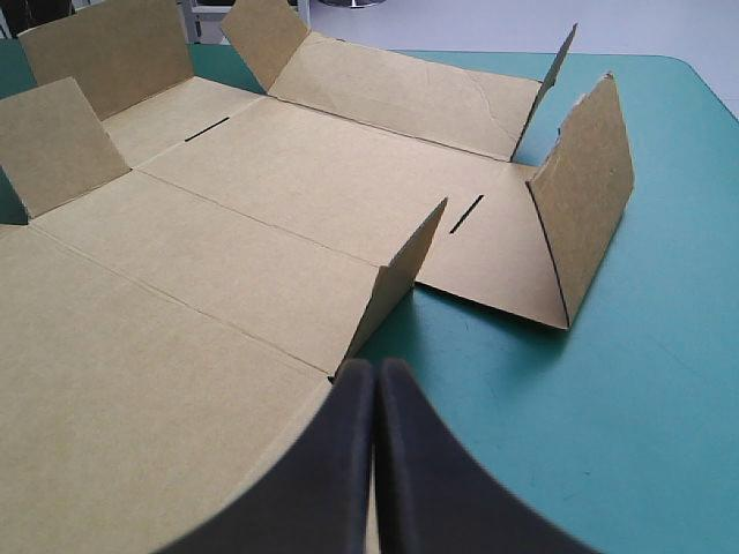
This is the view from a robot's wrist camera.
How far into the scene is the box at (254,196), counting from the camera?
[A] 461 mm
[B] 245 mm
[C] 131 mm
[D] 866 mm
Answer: [A] 461 mm
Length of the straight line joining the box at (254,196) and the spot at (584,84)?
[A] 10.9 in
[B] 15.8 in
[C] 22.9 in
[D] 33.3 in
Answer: [B] 15.8 in
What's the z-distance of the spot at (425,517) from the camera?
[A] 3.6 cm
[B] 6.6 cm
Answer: [B] 6.6 cm
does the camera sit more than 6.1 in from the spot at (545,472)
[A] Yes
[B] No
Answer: [A] Yes
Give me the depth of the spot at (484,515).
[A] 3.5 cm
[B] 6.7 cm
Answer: [B] 6.7 cm
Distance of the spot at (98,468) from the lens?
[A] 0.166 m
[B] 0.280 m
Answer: [B] 0.280 m
